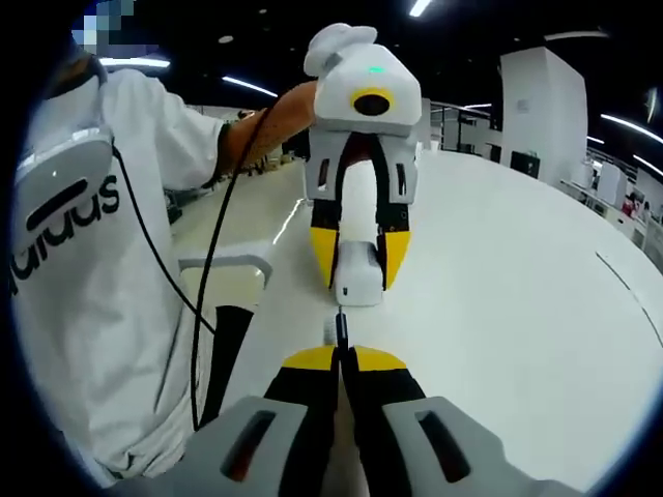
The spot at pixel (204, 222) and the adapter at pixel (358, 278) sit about 278.2 cm from each other.
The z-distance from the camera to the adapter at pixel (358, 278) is 16.4 cm.
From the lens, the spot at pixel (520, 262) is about 21.4 cm away.
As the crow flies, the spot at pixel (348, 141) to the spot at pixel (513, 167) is 309.2 cm.
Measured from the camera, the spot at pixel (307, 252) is 25.4 cm away.
